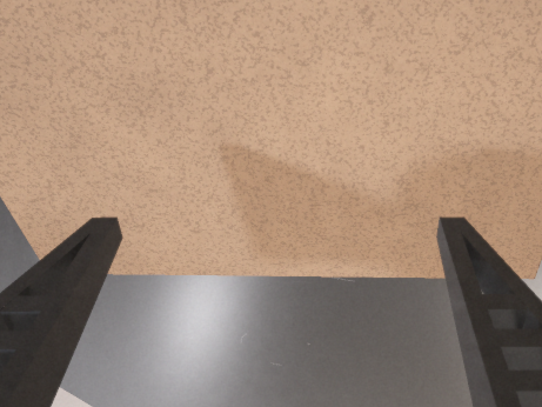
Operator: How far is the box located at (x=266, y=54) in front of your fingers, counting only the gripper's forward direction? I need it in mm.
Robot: around 39 millimeters
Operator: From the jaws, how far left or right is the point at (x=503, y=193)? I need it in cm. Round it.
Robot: right by 6 centimeters
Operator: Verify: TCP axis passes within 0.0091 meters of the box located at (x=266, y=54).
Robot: no
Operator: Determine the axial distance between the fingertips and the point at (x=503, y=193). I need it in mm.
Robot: around 42 millimeters
